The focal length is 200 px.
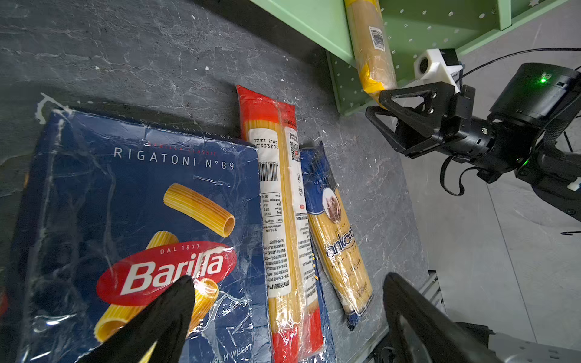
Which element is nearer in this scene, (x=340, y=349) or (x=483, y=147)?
(x=483, y=147)

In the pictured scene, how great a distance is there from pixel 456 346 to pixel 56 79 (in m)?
0.296

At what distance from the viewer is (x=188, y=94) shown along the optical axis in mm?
245

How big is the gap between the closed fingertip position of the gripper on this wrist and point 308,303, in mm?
145

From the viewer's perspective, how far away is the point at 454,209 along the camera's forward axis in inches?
23.95

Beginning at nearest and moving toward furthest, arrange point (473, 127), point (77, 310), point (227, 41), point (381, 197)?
point (77, 310) < point (473, 127) < point (227, 41) < point (381, 197)

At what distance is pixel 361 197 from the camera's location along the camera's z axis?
1.483ft

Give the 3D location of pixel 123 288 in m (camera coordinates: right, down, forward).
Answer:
(-0.103, 0.067, 0.125)

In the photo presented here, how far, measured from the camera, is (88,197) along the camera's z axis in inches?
4.81

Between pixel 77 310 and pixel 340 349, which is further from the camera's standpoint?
pixel 340 349

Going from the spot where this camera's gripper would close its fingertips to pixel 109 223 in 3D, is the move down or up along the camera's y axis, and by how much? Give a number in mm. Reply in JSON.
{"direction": "up", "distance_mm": 21}

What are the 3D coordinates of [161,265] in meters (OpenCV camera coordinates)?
(-0.089, 0.060, 0.140)

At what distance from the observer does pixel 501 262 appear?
535 mm

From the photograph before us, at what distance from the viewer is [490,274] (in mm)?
549

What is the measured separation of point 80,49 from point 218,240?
209 mm

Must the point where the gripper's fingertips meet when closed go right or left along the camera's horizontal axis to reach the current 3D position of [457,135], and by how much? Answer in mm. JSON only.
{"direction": "right", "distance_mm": 200}

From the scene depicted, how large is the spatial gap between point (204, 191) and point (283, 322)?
13.6 cm

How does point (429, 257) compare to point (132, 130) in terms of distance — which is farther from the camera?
point (429, 257)

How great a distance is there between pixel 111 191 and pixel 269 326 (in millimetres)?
155

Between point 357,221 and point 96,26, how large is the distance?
458mm

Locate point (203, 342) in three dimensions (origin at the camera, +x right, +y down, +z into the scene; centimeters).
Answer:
(-6.3, 11.6, 14.8)

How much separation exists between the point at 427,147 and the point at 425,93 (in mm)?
66

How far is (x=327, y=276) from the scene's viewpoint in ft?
1.054

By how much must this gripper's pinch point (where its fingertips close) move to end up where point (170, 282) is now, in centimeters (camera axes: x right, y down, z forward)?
(-8.3, 2.1, 4.8)

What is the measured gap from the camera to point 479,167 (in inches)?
11.42

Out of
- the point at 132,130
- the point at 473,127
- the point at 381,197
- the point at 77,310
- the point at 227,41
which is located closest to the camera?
the point at 77,310

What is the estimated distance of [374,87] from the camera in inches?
10.43
